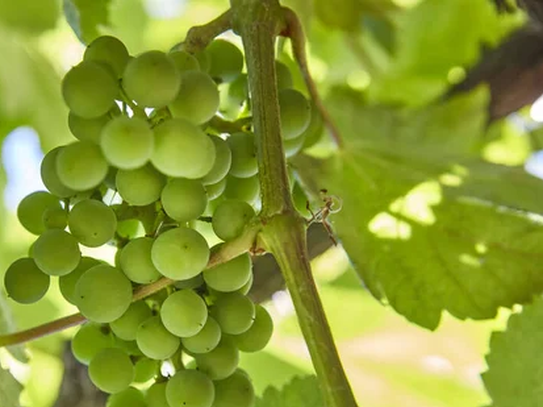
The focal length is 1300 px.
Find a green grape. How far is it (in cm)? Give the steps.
Position in the image: (182, 149)
Opposite edges: (154, 129), (209, 169)
Apparent size = √((209 − 154)² + (169 − 129)²) = 68 px
Actual size ≈ 1.9 cm
Distance = focal length × actual size ÷ apparent size = 1300 × 1.9 ÷ 68 = 36.3 cm
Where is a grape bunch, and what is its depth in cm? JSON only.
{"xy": [158, 231], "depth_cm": 37.9}
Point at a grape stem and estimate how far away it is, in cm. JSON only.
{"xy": [138, 293], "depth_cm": 37.9}
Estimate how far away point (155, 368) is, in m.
0.406
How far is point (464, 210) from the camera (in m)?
0.494
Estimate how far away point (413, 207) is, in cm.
50.0
